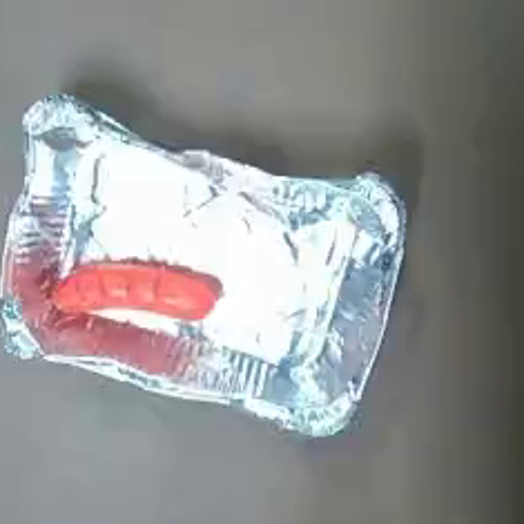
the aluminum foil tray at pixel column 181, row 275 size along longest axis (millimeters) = 227
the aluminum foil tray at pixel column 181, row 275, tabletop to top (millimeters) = 55
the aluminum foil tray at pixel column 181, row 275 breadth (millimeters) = 141
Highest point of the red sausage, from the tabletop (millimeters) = 19
